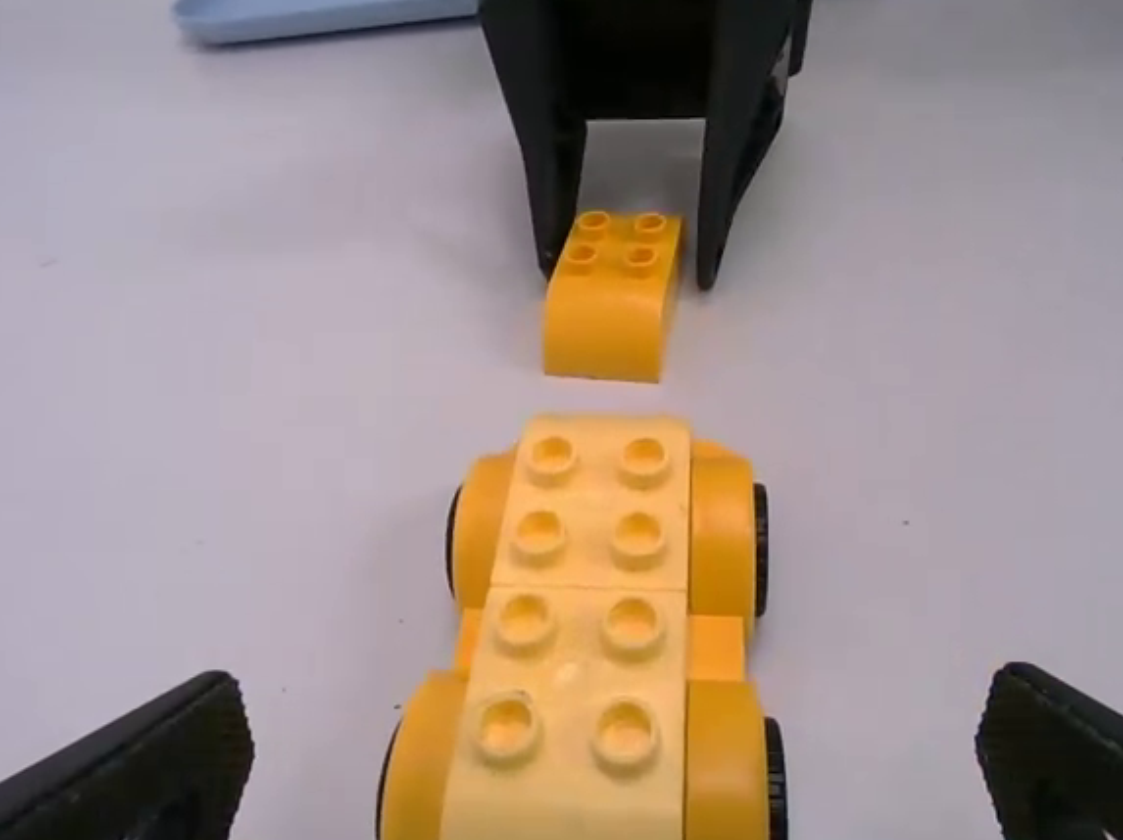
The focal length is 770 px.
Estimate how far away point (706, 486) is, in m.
0.139
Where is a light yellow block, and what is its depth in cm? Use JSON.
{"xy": [563, 807], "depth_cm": 10.0}
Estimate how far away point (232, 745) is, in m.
0.092
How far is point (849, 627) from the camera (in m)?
0.155
